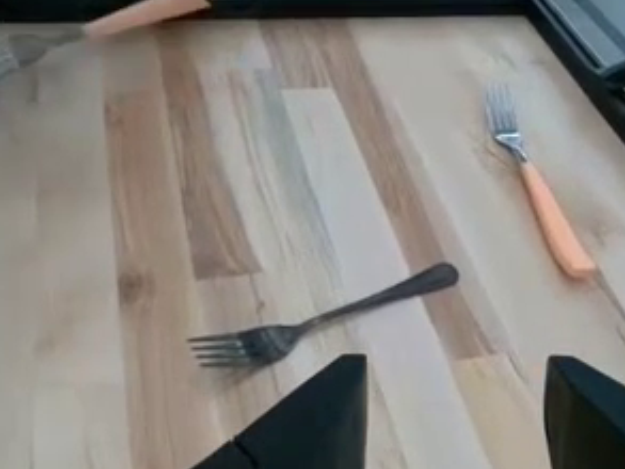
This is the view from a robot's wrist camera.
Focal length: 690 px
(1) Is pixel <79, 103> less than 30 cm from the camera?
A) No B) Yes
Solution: A) No
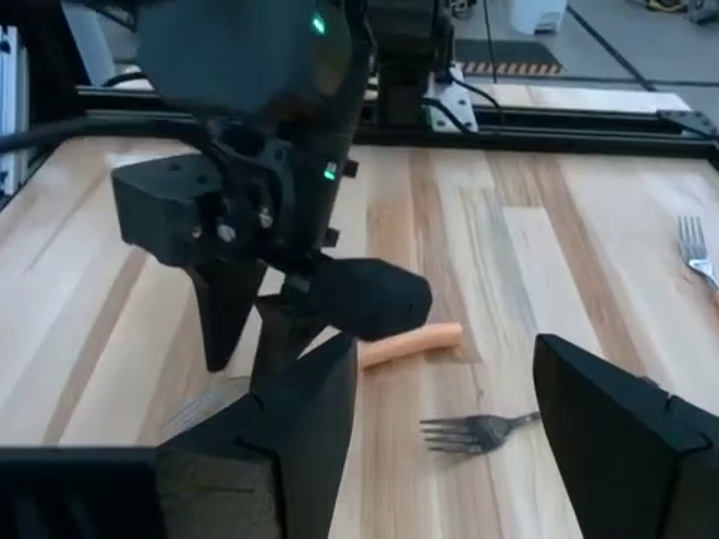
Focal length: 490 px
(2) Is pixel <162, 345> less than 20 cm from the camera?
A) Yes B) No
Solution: B) No
